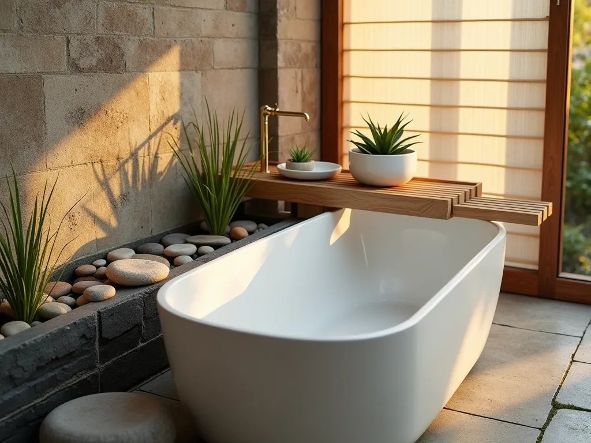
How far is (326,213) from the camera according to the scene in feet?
12.2

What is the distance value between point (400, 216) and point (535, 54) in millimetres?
1140

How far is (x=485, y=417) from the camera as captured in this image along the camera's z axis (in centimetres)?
283

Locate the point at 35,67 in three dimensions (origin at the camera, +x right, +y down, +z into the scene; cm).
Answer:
(-101, -60, 295)

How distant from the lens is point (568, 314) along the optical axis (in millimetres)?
3908

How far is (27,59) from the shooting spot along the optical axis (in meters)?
2.91

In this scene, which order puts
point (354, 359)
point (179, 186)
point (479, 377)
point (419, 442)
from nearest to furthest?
point (354, 359)
point (419, 442)
point (479, 377)
point (179, 186)

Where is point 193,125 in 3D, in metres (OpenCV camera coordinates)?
(-0.51, -0.48, 3.82)

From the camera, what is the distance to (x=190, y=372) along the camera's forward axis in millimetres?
2350

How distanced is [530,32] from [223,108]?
1.65 m

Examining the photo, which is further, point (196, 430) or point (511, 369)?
point (511, 369)

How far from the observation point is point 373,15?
14.3ft

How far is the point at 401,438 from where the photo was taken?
2.37 meters

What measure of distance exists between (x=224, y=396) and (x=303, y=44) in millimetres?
2600

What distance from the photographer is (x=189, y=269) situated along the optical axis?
124 inches

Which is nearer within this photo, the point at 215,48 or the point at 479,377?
the point at 479,377

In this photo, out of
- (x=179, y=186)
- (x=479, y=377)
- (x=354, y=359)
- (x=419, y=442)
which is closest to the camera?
(x=354, y=359)

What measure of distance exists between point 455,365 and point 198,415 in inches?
37.2

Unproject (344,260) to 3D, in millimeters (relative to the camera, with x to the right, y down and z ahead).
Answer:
(243, 194, 3785)

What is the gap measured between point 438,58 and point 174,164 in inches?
63.1

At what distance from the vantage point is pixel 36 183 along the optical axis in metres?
3.00

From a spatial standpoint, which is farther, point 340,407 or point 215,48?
point 215,48

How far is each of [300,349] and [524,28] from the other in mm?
2594
